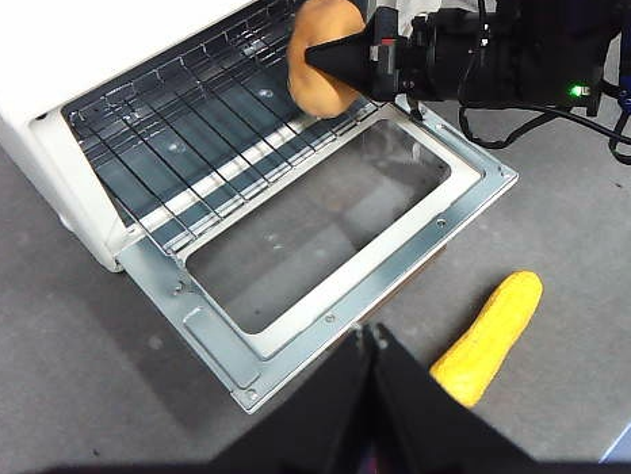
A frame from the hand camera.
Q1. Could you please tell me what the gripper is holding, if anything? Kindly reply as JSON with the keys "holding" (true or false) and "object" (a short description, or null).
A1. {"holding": true, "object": "rounded orange-brown object"}

Q2. the depth at the rack at (199, 125) (centimeters)? Roughly is fine. Answer in a sentence.
A2. From the viewpoint of this photo, the rack at (199, 125) is 57 cm away.

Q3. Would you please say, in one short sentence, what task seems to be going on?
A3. A robot arm seems to be moving an item into or out of an open toaster oven.

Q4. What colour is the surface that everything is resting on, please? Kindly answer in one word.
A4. Grey

Q5. Distance of the point at (358, 232) from the lens (centimeters)? Roughly is fine. Answer in a sentence.
A5. The point at (358, 232) is at a depth of 54 cm.

Q6. How far does the camera sit from the point at (194, 117) (centimeters)? Roughly is fine. Answer in a sentence.
A6. The point at (194, 117) has a depth from the camera of 57 cm.

Q7. How far does the point at (134, 187) lie from the point of view of this shot (centimeters)? Roughly is fine. Answer in a sentence.
A7. The camera's distance to the point at (134, 187) comes out to 52 cm.

